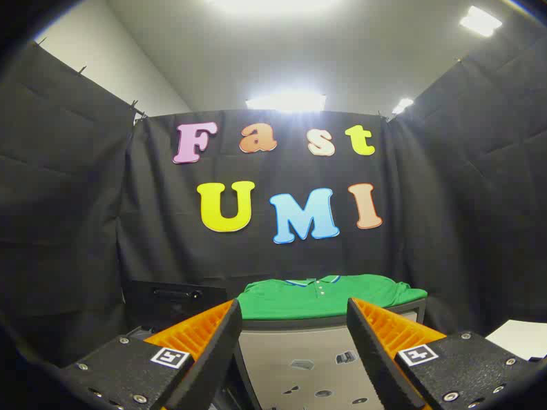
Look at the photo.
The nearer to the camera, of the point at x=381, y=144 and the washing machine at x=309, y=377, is the washing machine at x=309, y=377.
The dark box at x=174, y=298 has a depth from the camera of fifty-nine centimetres.
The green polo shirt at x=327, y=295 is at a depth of forty-five centimetres.
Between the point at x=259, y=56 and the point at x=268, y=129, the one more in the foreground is the point at x=268, y=129.
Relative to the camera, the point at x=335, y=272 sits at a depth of one hundred nine centimetres.
